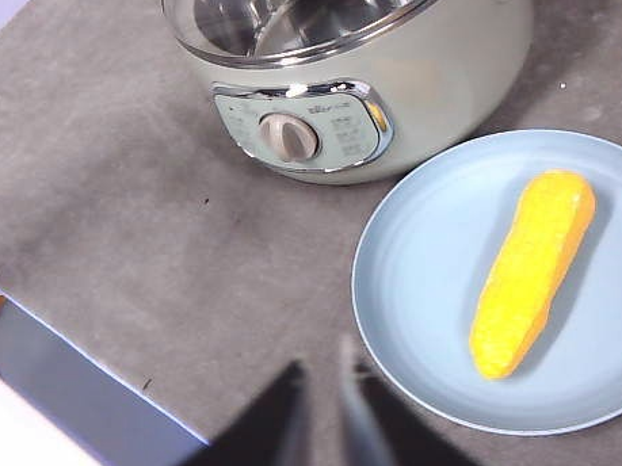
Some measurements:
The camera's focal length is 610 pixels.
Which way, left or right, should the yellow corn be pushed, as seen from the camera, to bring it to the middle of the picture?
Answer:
left
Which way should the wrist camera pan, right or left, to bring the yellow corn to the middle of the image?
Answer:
right
